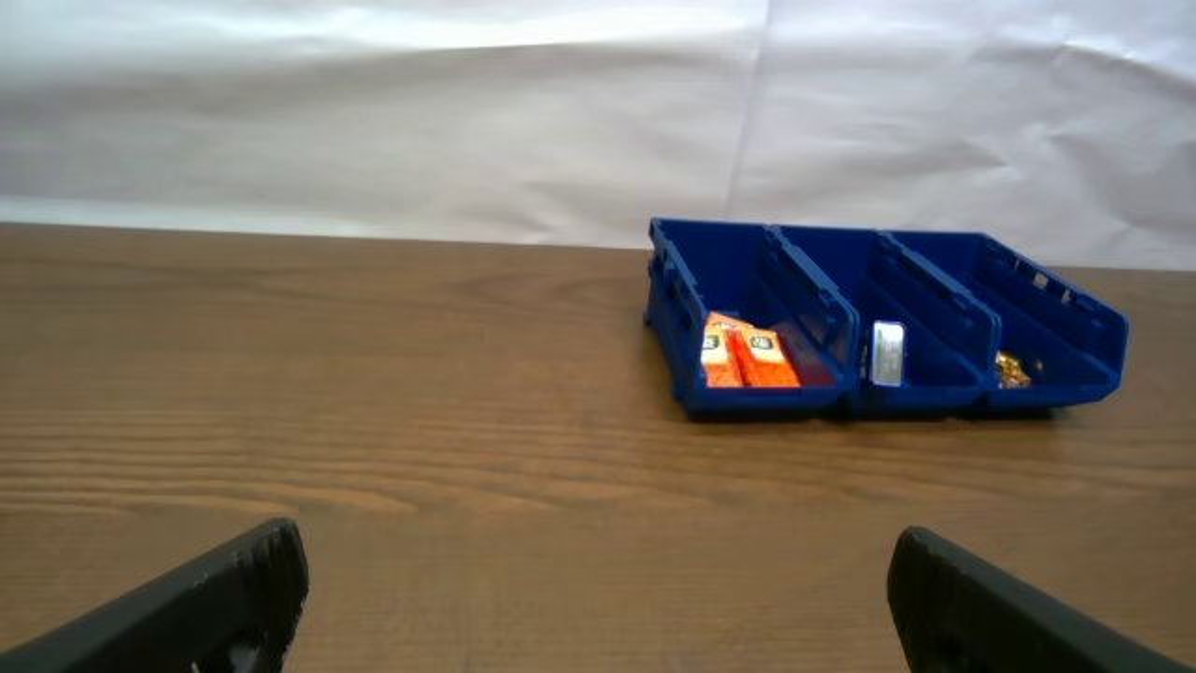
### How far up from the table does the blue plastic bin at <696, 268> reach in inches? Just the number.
3.2

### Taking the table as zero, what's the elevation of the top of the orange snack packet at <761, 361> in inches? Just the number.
1.2

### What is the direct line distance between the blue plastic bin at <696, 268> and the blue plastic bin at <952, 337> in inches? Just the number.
7.4

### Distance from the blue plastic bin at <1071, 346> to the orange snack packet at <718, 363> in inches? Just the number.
10.1

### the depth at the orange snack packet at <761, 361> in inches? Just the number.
16.2

